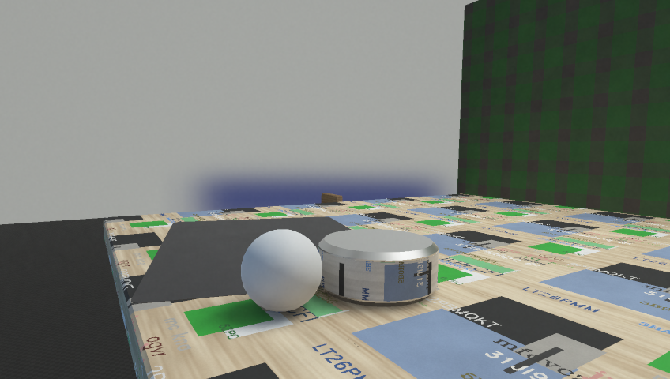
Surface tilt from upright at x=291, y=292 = 15°
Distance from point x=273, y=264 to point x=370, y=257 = 62 mm
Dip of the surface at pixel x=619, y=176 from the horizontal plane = 90°
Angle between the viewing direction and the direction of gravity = 85°
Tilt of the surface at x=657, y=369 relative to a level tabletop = 0°
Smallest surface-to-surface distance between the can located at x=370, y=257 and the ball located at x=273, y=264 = 9 mm
